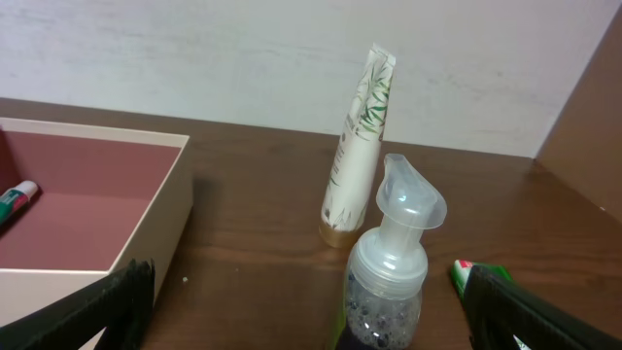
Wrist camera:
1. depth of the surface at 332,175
329 millimetres, roughly.
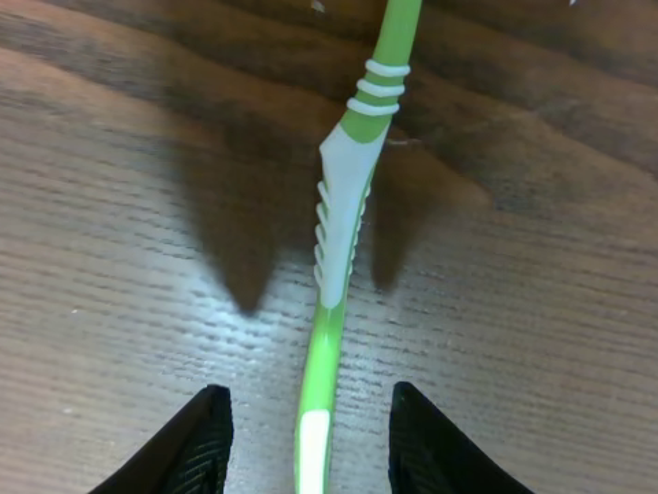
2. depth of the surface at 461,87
90 millimetres, roughly.
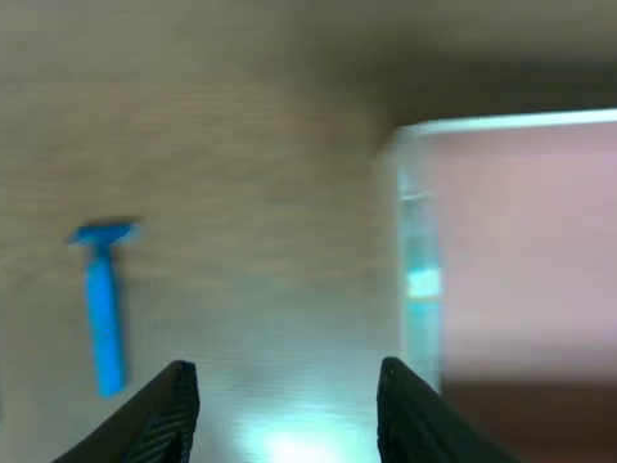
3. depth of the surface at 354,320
278 millimetres, roughly.
